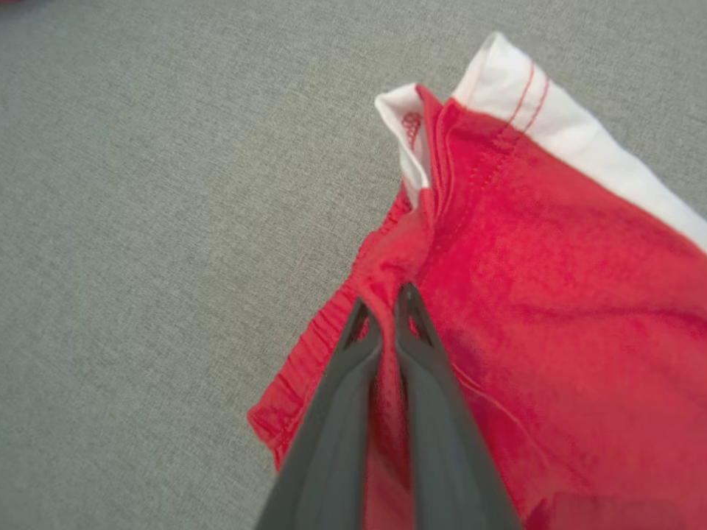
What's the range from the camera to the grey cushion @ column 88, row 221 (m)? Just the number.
0.207
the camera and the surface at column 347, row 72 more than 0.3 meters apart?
No.
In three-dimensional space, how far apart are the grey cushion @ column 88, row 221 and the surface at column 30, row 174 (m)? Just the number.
0.058
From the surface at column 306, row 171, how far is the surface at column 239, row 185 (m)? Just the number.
0.036
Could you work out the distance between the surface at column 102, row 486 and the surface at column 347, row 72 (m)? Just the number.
0.250
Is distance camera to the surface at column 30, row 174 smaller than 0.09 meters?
No.
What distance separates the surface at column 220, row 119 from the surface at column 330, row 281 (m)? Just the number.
0.114
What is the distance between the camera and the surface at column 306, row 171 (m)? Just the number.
0.189
